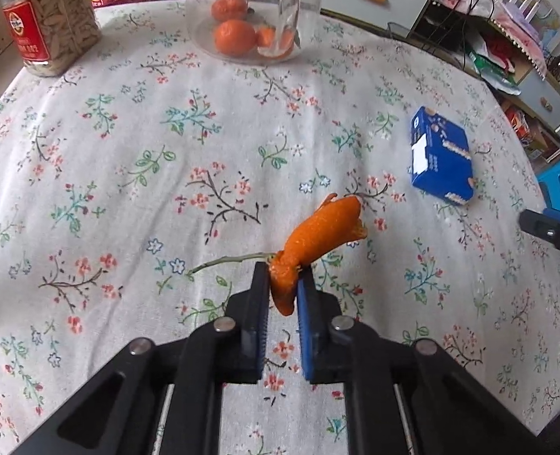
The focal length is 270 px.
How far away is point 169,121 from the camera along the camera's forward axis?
0.598 ft

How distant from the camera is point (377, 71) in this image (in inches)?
10.73

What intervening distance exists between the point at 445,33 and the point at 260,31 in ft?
2.576

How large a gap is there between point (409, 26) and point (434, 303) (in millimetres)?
799

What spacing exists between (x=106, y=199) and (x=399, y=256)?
0.675ft

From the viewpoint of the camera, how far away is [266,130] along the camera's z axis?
19.7cm

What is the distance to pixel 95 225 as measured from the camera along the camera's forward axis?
14.3 cm

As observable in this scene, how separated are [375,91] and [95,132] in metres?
0.270

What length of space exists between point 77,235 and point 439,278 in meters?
0.258

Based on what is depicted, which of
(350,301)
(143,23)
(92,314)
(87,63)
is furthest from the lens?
(143,23)

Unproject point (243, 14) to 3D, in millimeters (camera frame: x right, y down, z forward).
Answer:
(-31, -173, 173)

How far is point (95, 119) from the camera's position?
17.0 cm

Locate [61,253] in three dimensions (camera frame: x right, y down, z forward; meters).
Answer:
(-0.137, 0.020, 0.131)

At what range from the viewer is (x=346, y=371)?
6.4cm

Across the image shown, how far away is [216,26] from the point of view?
7.42 inches

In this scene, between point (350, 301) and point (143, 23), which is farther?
point (143, 23)

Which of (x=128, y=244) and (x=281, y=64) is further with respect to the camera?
(x=281, y=64)

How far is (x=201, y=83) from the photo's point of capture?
0.666 feet

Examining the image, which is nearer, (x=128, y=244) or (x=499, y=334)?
(x=128, y=244)

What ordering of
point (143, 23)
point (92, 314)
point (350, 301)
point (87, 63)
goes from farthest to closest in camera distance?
point (143, 23) → point (87, 63) → point (350, 301) → point (92, 314)

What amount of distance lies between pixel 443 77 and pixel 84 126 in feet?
1.523

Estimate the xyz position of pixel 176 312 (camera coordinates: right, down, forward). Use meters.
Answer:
(-0.056, 0.048, 0.138)

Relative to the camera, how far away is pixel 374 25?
59.8 cm
